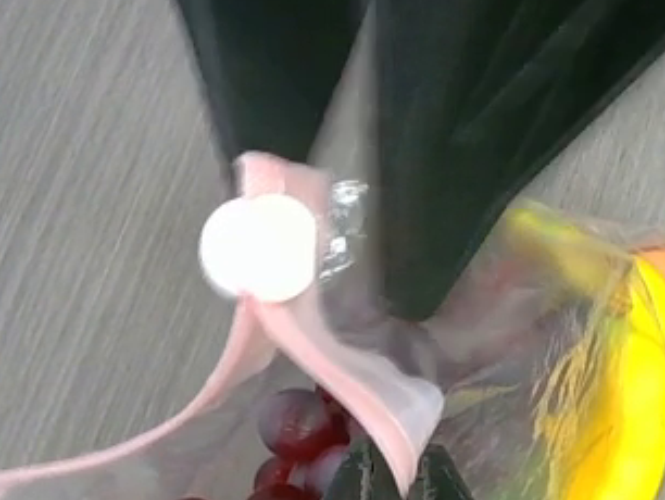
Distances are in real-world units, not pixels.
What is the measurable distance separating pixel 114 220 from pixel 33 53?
119 millimetres

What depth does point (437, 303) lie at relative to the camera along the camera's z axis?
14.6cm

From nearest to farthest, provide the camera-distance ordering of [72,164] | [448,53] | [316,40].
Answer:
[448,53] → [316,40] → [72,164]

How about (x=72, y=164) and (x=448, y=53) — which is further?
(x=72, y=164)

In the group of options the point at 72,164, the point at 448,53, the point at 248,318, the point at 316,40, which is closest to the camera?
the point at 448,53

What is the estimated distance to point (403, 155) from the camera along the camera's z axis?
0.406ft

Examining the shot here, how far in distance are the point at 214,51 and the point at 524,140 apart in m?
0.053

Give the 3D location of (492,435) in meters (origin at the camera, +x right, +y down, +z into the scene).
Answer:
(0.046, 0.053, 0.239)

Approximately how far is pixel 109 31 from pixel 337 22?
38.9 centimetres

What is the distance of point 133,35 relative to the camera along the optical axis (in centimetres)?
51.4

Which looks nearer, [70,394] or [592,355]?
[592,355]

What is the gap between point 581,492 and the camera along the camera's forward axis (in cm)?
28.8

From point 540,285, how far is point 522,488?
0.210 ft

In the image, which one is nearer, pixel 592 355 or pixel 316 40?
pixel 316 40

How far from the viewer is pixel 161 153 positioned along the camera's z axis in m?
0.487

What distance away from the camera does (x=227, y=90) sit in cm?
15.0

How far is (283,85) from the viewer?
15.8cm

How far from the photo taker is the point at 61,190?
49.4 cm

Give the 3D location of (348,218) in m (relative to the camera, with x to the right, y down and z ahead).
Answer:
(0.003, -0.005, 0.140)

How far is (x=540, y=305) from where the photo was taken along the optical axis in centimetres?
24.6

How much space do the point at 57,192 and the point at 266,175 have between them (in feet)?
1.270

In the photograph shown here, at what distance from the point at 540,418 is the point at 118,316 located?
0.898ft

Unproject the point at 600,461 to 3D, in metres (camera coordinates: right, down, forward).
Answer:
(0.095, 0.075, 0.290)
